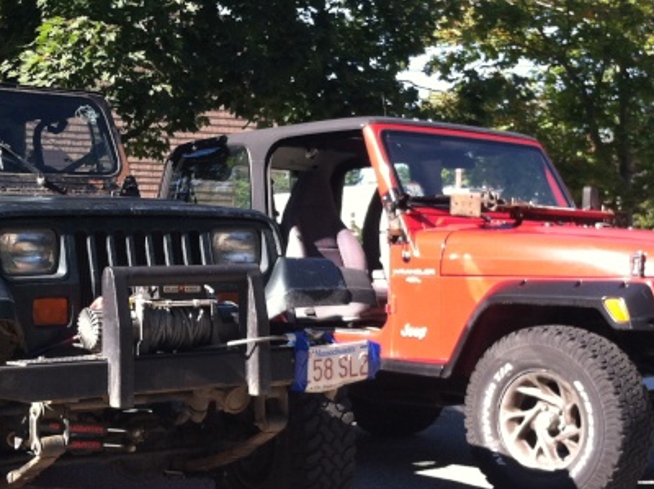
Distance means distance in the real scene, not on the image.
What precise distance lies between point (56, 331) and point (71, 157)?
1841 millimetres

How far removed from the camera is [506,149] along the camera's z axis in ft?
27.6

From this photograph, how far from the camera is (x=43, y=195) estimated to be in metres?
5.88

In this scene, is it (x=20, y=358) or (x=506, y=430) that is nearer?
(x=20, y=358)

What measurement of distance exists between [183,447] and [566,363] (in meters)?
2.25

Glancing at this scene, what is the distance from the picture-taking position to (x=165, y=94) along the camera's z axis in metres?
9.54

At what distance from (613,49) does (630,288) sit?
9535 millimetres

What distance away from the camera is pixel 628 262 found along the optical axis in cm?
664

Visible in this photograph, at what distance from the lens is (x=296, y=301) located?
5158mm

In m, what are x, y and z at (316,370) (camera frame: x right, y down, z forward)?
(-0.04, 0.48, 5.02)

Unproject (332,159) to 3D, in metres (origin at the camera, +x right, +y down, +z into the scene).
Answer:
(0.04, -0.55, 8.43)

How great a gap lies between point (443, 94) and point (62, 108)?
25.9 ft

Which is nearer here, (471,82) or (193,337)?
(193,337)

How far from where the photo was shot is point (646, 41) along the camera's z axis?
15834 millimetres

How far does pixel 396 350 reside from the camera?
24.8 feet

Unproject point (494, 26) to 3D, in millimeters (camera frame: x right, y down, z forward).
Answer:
(1801, -2349, 14260)

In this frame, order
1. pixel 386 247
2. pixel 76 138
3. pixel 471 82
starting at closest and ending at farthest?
pixel 76 138 → pixel 386 247 → pixel 471 82

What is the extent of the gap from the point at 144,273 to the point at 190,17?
5.65 meters

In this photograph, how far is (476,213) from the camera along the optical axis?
7.59 m

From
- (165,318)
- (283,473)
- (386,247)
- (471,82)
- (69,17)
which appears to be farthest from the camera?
(471,82)

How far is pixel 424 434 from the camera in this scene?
9.67 meters

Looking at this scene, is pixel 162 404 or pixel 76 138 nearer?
pixel 162 404

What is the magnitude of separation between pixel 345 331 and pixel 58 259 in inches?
124
